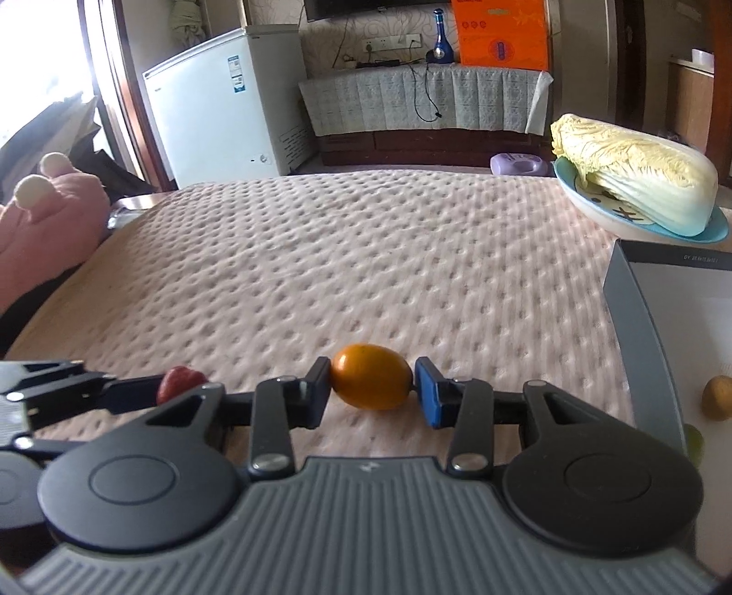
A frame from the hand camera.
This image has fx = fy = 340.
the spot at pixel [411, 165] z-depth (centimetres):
165
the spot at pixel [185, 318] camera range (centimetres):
24
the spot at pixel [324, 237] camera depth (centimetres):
30
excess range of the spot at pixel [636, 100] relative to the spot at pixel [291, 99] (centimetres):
38
